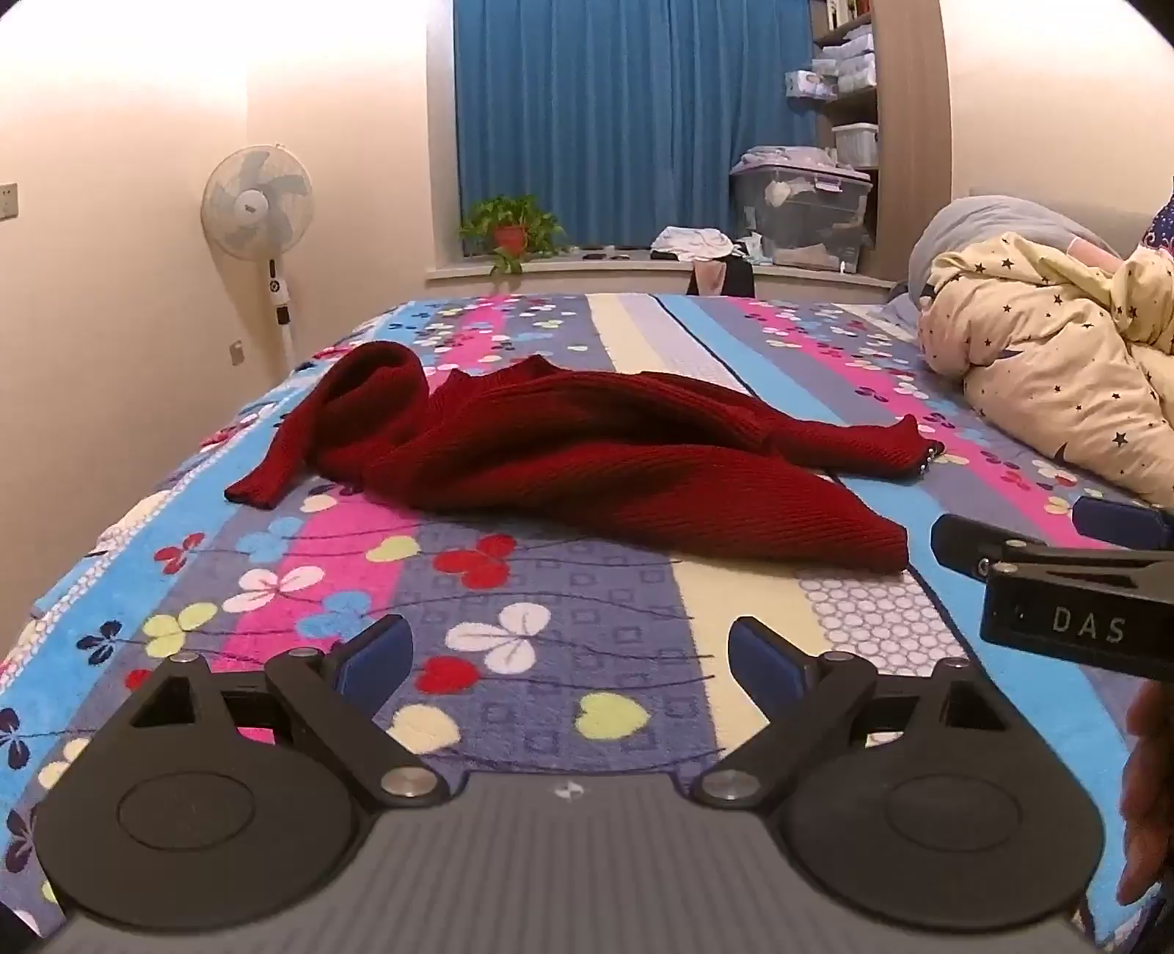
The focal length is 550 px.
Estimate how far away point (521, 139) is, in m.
2.258
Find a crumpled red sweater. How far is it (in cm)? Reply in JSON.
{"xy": [588, 456], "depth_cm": 44.3}
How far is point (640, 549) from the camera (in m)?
0.428
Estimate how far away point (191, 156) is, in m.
1.303
